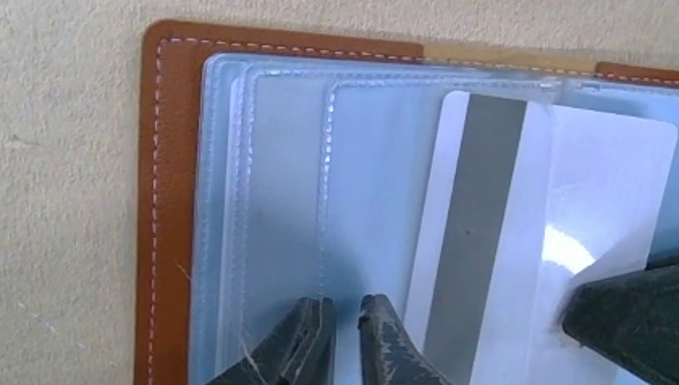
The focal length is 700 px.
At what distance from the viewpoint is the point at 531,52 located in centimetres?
16.0

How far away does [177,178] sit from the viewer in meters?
0.146

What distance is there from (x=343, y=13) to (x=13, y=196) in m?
0.076

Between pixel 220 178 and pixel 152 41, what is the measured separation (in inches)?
1.20

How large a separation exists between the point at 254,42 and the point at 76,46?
3.4 centimetres

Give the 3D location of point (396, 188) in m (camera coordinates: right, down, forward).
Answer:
(0.013, -0.001, 0.154)

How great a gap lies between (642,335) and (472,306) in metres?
0.038

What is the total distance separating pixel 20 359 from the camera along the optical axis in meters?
0.149

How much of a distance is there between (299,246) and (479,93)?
0.171ft

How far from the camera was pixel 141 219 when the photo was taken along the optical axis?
0.481ft

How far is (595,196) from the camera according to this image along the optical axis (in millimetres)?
163

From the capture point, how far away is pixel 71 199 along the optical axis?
0.143 meters

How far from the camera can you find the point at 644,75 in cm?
16.9

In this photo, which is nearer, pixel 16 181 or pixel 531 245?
pixel 16 181

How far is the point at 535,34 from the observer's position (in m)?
0.159

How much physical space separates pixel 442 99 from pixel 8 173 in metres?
0.090

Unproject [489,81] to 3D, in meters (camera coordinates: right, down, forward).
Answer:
(0.034, -0.025, 0.154)

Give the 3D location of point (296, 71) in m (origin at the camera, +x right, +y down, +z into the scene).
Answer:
(-0.009, -0.025, 0.145)

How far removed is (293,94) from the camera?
146 millimetres

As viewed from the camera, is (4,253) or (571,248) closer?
(4,253)
